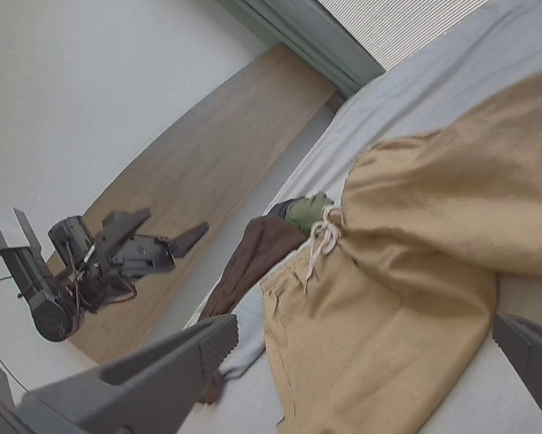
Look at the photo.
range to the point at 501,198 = 5.8 in.
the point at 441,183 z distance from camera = 7.6 in.
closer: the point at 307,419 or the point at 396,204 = The point at 307,419.
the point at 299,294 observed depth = 14.5 in.
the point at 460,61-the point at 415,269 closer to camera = The point at 415,269.
